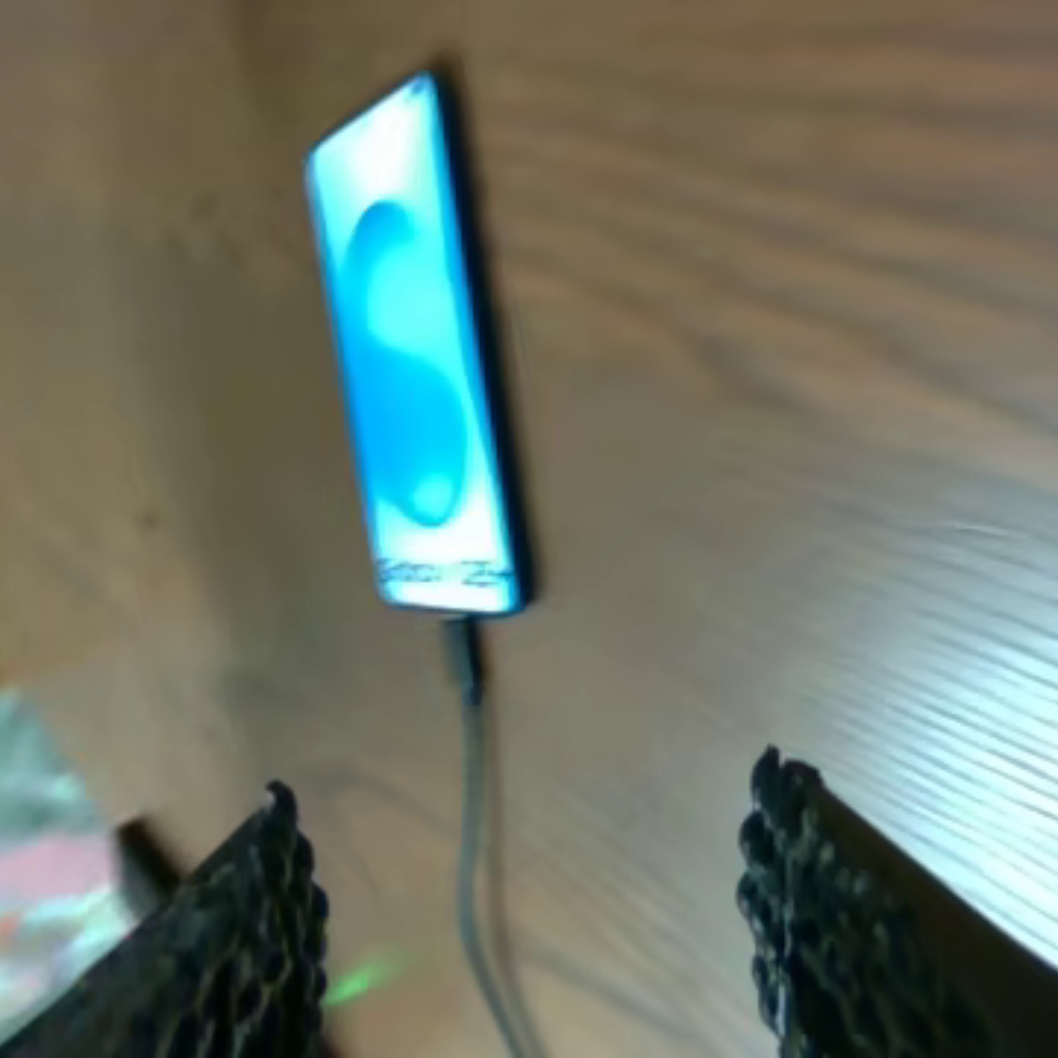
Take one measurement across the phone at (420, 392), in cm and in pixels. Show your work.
Physical size ≈ 15.4 cm
Opposite edges: (374, 104), (456, 609)
Apparent size = sqrt((456 - 374)^2 + (609 - 104)^2) = 512 px
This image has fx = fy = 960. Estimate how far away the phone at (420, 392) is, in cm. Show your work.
Depth = focal length * physical size / apparent size = 960 * 15.4 / 512 = 28.9 cm
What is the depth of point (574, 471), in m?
0.262
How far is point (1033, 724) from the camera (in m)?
0.181
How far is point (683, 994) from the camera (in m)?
0.268
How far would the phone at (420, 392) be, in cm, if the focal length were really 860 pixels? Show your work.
Depth = focal length * physical size / apparent size = 860 * 15.4 / 512 = 25.9 cm
